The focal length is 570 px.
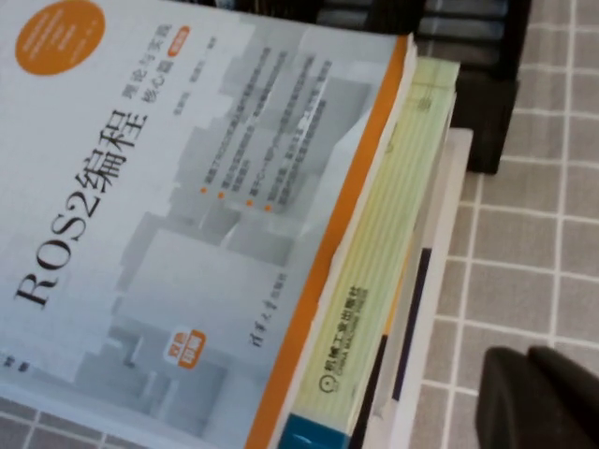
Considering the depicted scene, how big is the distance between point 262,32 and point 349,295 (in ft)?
0.419

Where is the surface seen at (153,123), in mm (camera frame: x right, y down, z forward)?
(-64, -50, 252)

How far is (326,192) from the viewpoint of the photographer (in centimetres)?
22.7

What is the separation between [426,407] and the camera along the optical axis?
0.314 metres

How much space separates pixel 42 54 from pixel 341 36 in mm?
143

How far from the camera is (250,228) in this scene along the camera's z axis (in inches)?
8.87

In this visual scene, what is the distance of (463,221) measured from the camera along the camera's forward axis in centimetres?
35.5

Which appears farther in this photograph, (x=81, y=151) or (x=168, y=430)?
(x=81, y=151)

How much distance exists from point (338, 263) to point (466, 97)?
139mm

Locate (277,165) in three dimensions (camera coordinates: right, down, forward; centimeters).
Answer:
(-0.8, -3.0, 23.5)

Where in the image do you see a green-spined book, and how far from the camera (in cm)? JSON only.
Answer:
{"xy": [384, 271], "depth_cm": 22.8}

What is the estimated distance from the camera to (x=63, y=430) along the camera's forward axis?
0.346 m

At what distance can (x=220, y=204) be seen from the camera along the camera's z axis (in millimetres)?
232

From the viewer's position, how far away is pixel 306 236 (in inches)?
8.66

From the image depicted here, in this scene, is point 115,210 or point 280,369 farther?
point 115,210

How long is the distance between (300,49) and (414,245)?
0.336ft

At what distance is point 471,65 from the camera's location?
1.339 feet

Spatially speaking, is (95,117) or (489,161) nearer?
(95,117)
